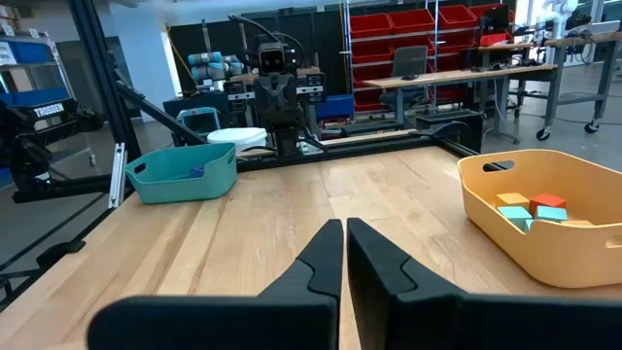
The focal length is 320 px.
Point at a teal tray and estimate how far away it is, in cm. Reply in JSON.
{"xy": [195, 165], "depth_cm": 70.4}
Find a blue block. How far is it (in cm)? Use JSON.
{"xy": [545, 210], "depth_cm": 38.4}
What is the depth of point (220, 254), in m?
0.436
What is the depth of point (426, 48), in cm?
334.2
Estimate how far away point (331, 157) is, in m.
0.763
